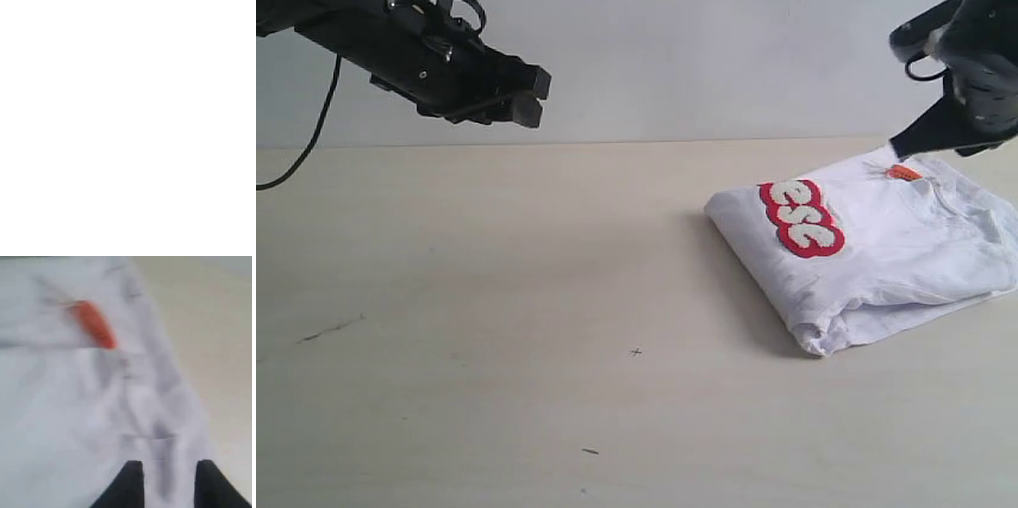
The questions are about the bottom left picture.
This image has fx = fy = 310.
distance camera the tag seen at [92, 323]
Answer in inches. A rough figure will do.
Approximately 11 inches.
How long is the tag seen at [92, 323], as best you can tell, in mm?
I make the tag seen at [92, 323] about 51 millimeters.
